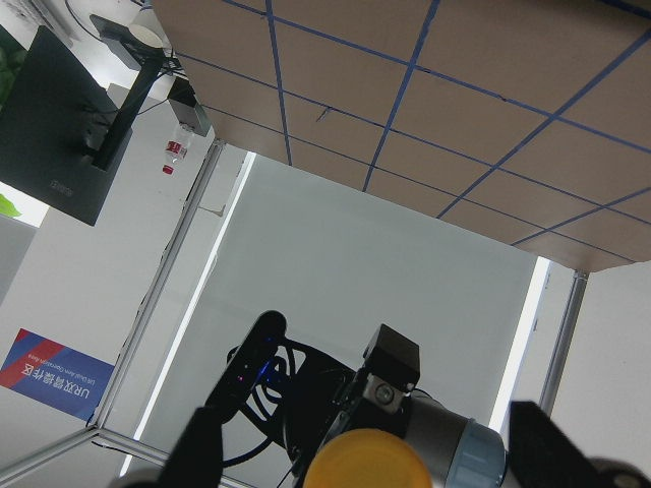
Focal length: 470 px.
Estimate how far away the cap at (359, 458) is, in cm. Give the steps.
Physical span ≈ 3.5 cm
Endpoints: (314, 458), (419, 458)
Span in pixels = 419 − 314 = 105 px
Distance from the camera = focal length × physical span / span in pixels = 470 × 3.5 / 105 = 15.7 cm
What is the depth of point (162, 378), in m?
2.397
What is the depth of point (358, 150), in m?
1.165
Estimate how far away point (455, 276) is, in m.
2.428
